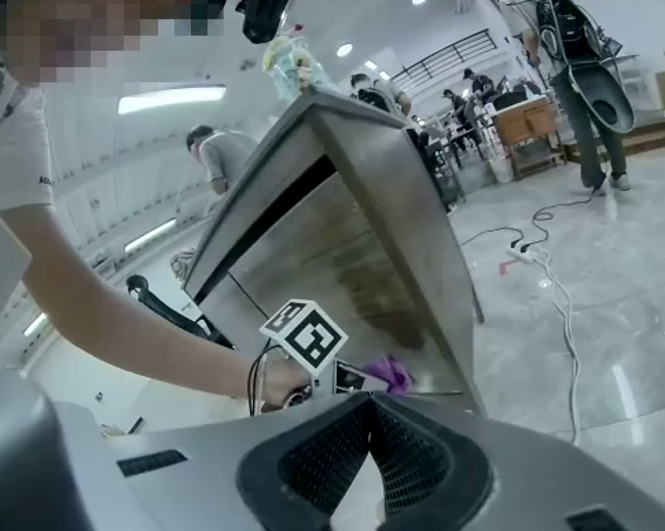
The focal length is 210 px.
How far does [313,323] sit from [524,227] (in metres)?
1.430

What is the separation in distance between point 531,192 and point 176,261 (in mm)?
2321

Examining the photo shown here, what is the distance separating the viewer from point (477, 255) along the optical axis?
104.5 cm

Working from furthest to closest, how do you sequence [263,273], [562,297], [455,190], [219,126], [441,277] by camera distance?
[219,126]
[455,190]
[562,297]
[263,273]
[441,277]

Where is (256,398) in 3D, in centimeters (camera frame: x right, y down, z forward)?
(-9.9, 15.9, 22.4)

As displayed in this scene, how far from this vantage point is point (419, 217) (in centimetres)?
34.2

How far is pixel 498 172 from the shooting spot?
1.826m

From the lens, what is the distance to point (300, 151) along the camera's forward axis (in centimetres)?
23.7

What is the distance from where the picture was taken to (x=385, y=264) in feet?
0.854

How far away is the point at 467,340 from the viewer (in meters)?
0.371

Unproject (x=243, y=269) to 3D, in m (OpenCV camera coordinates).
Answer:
(-0.187, 0.006, 0.436)

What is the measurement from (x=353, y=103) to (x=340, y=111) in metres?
0.031

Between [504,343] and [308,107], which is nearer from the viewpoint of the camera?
[308,107]

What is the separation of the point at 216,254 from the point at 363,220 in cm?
35.7

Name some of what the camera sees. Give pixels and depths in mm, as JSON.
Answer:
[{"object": "door", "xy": [327, 249], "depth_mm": 295}]

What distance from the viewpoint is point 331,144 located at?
215 millimetres

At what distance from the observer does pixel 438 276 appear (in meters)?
0.328

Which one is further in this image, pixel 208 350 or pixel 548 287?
pixel 548 287
